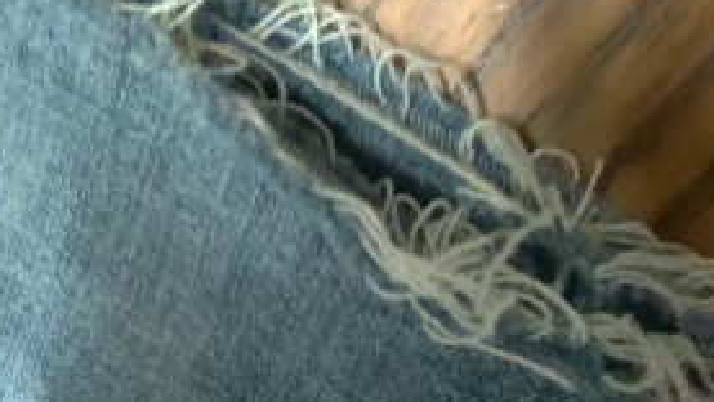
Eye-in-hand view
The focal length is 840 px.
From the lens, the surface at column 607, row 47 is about 9.3 cm away.
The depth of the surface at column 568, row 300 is 8.9 cm.
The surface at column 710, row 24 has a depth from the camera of 9.0 cm.
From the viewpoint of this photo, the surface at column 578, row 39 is 9.4 cm away.
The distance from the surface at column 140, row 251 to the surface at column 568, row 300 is 5.0 cm.
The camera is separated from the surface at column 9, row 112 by 10.3 cm.
